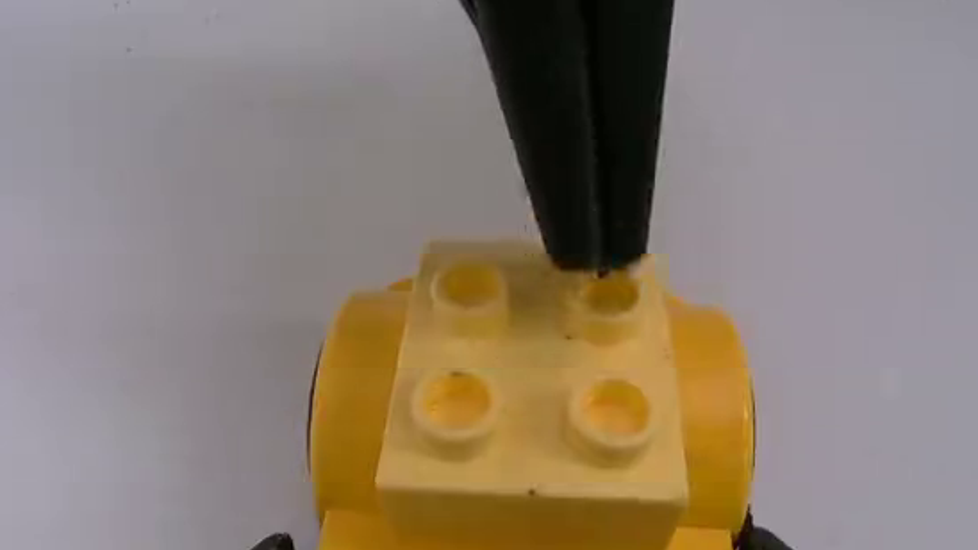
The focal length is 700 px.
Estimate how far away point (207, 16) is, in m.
0.197
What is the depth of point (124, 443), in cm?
11.4
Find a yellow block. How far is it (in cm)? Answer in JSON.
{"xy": [536, 452], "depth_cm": 7.1}
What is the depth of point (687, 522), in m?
0.084
